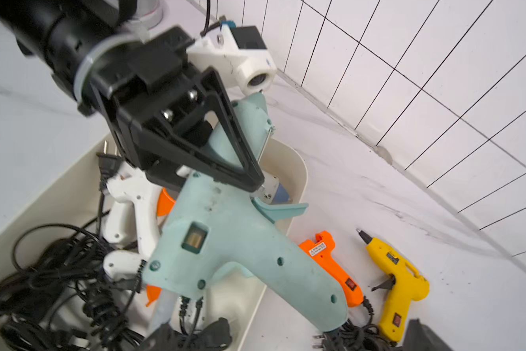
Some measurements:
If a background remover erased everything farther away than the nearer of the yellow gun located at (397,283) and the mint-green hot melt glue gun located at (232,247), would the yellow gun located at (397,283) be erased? yes
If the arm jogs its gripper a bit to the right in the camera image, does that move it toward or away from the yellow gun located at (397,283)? toward
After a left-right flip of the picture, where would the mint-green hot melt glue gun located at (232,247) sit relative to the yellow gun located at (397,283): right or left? right
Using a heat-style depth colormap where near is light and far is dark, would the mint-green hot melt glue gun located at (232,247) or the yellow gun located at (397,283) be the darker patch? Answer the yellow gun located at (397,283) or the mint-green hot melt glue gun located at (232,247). the yellow gun
